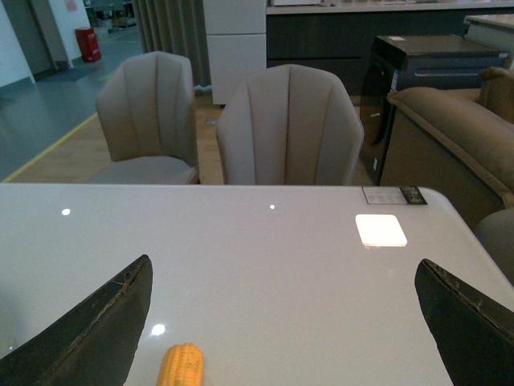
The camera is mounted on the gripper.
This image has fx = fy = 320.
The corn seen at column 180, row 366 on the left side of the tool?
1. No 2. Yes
2
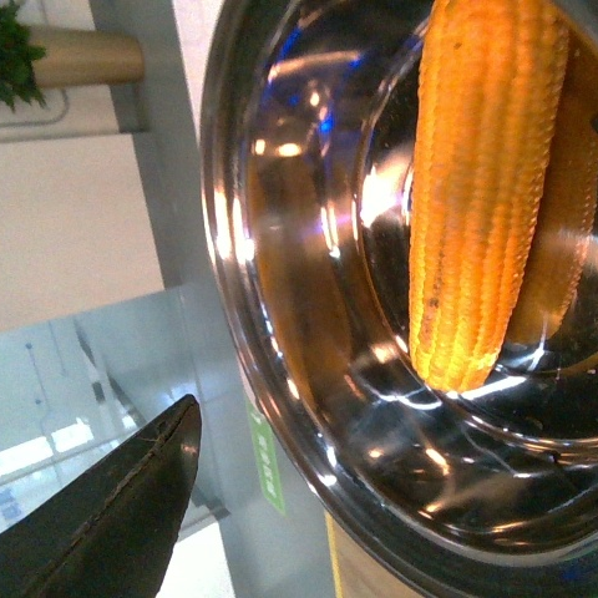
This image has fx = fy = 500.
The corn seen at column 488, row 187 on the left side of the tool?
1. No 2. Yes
1
